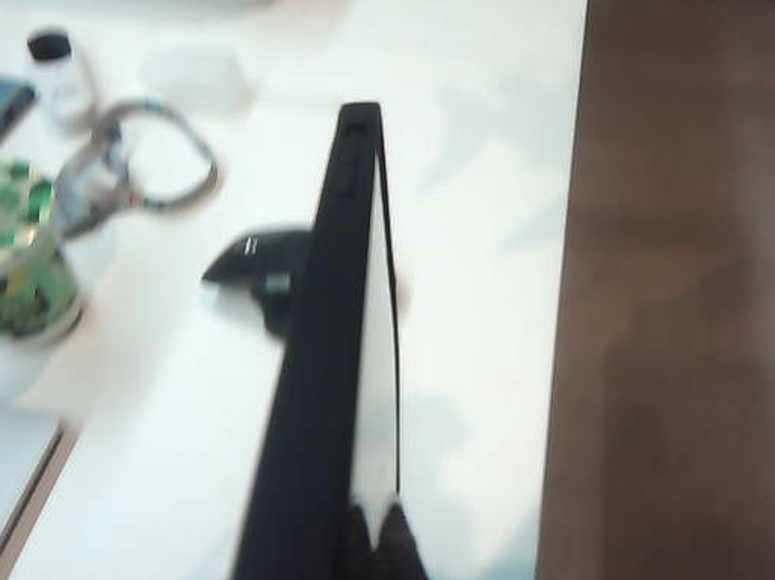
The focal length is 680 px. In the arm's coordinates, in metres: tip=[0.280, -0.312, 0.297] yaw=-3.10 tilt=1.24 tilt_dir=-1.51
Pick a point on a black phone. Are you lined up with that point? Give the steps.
Black phone: pixel (336, 364)
Going straight down, the gripper lands at: (347, 534)
Gap right in the image ≈ -0.001 m
Gap up in the image ≈ 0.012 m
Image right, in the arm's axes = (cos(yaw), sin(yaw)) = (cos(-3.10), sin(-3.10)) = (-0.999, -0.042)
Image up, in the arm's axes = (-sin(yaw), cos(yaw)) = (0.042, -0.999)
Move = gap right × image right + gap up × image up = -0.001 × (-0.999, -0.042) + 0.012 × (0.042, -0.999) = (0.002, -0.012) m
New position = tip + move = (0.280, -0.312) + (0.002, -0.012) = (0.282, -0.324) m
Distance to move = √(0.002² + (-0.012)²) = 0.012 m
Lined up (within 0.02 m)? 0.012 < 0.02, so yes
